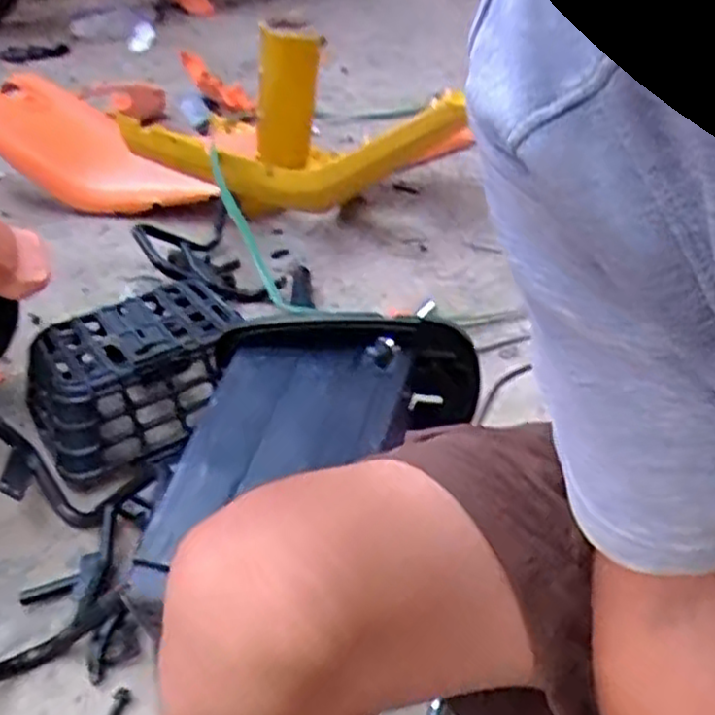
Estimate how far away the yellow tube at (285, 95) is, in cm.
139.3
